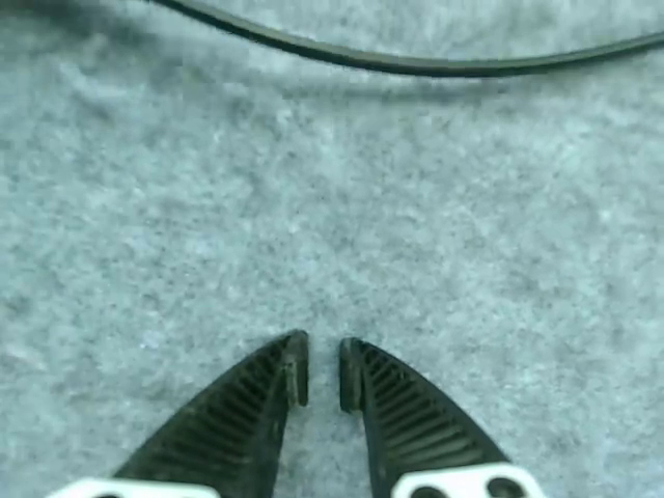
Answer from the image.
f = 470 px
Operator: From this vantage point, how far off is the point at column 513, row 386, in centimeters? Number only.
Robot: 12.1
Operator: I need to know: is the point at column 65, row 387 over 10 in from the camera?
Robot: No
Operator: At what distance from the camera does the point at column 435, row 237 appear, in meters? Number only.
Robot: 0.113
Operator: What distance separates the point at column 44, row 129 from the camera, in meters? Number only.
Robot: 0.108
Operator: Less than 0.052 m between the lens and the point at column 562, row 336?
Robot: No
